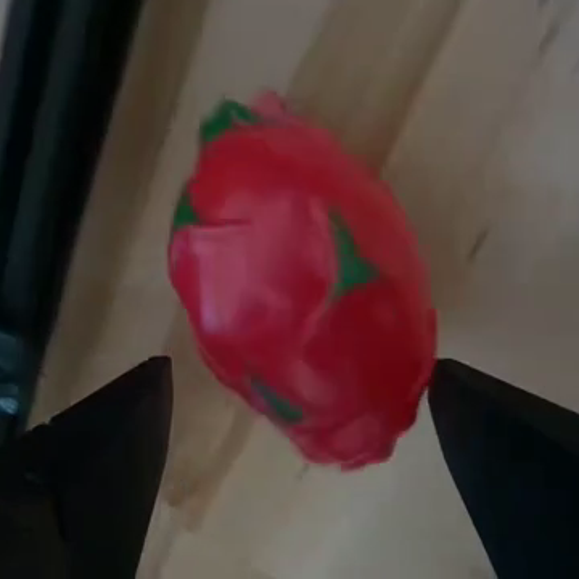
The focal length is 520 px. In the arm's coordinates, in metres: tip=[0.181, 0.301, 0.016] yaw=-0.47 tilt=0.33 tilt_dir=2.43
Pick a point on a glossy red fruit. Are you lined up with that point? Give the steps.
Glossy red fruit: at (303, 332)
Going straight down, the gripper lands at: (302, 385)
Gap right in the picture ≈ 0.004 m
Gap up in the picture ≈ 0.019 m
Picture right, in the arm's axes = (cos(yaw), sin(yaw)) = (cos(-0.47), sin(-0.47)) = (0.892, -0.453)
Picture up, in the arm's axes = (-sin(yaw), cos(yaw)) = (0.453, 0.892)
Move = gap right * picture right + gap up * picture up = 0.004 * (0.892, -0.453) + 0.019 * (0.453, 0.892) = (0.012, 0.015) m
Target = tip + move = (0.181, 0.301) + (0.012, 0.015) = (0.193, 0.316) m
Length of the move = sqrt(0.012^2 + 0.015^2) = 0.019 m
Lined up (within 0.02 m)? 0.019 < 0.02, so yes
